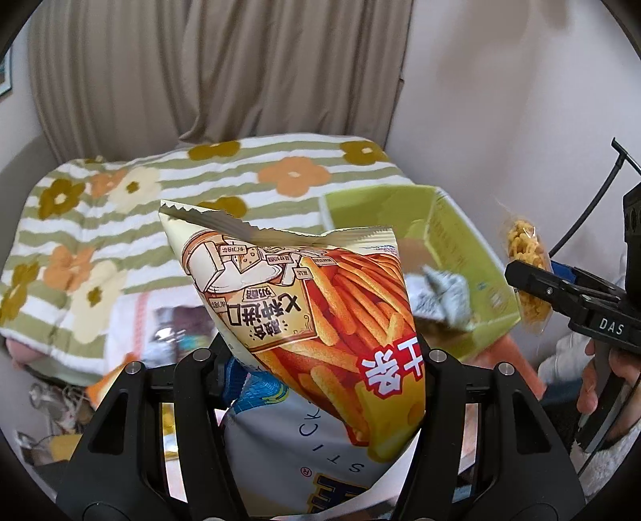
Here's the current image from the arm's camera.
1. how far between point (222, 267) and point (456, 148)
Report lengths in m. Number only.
1.166
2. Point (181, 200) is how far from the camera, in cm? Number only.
84.0
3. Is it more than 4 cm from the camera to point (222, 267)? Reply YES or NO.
YES
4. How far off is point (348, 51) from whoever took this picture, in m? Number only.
1.033
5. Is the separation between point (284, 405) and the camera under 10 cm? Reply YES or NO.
YES
